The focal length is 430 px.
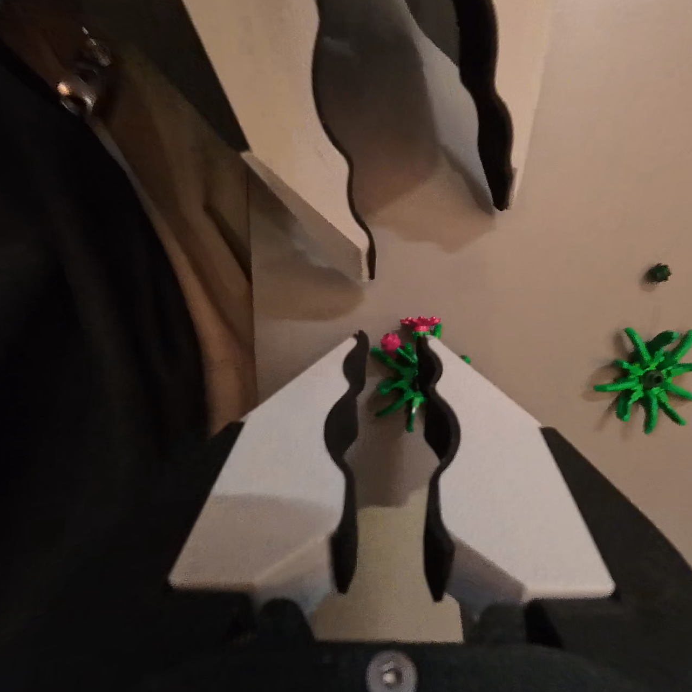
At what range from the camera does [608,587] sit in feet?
0.186

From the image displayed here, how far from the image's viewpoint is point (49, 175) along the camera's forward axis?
0.164 m

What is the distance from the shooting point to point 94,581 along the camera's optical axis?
0.216 ft

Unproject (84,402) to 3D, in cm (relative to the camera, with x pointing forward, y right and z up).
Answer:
(16.1, -8.8, -2.1)

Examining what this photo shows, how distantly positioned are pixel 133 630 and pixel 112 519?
125mm

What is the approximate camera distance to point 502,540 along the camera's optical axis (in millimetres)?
65

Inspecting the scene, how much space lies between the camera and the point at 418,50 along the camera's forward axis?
158mm

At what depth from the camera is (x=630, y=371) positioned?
0.164m

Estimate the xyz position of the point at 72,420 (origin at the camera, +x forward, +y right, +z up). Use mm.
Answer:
(159, -91, -27)

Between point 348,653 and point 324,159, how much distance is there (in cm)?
10.7

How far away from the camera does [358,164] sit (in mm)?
167

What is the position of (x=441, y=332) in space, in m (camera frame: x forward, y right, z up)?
(0.175, 0.041, 0.004)

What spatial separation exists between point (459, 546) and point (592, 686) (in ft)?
0.081

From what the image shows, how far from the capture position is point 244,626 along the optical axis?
0.061 m

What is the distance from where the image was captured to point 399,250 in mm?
171
